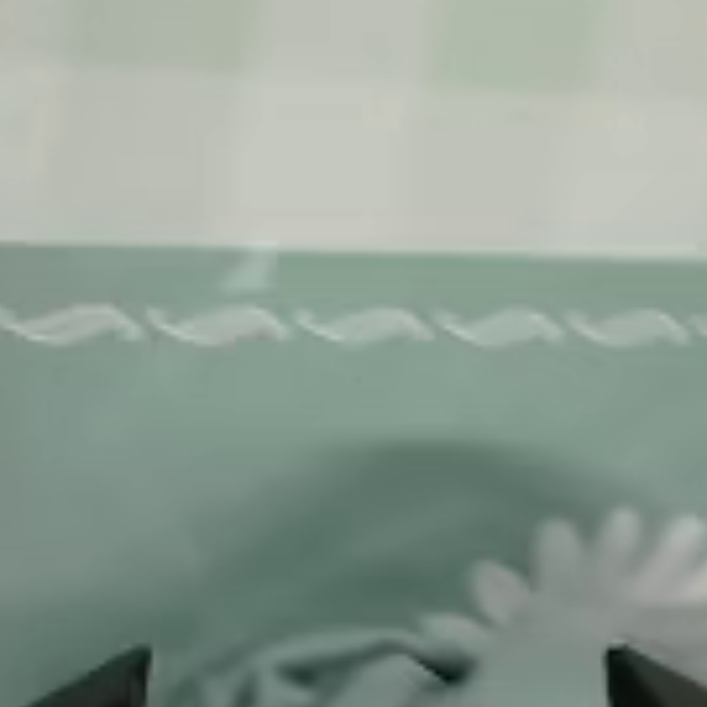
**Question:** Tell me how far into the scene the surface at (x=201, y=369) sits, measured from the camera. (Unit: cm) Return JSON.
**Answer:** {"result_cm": 31.0}

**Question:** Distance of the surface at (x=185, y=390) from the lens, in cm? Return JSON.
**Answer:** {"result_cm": 31.1}

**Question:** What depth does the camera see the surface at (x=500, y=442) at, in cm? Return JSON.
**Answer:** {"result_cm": 33.9}

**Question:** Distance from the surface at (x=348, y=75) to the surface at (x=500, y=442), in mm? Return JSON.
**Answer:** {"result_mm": 111}

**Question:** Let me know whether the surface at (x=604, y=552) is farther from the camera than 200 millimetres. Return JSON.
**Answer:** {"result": true}

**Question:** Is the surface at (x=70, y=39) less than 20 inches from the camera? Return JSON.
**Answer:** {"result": true}

